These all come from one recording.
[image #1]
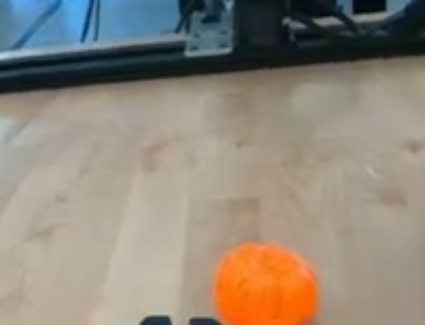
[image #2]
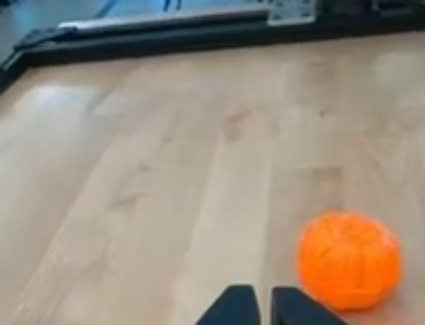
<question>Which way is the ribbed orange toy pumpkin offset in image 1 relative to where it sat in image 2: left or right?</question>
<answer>left</answer>
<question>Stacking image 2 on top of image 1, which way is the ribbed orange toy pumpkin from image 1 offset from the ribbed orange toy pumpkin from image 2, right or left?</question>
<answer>left</answer>
